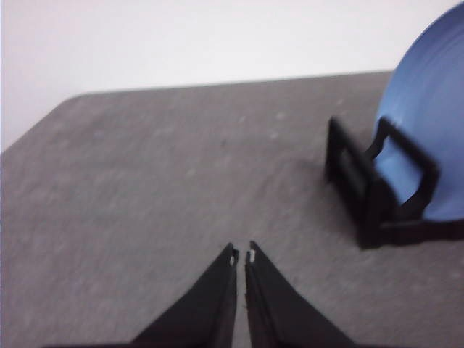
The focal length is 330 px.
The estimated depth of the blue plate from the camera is 35 cm.
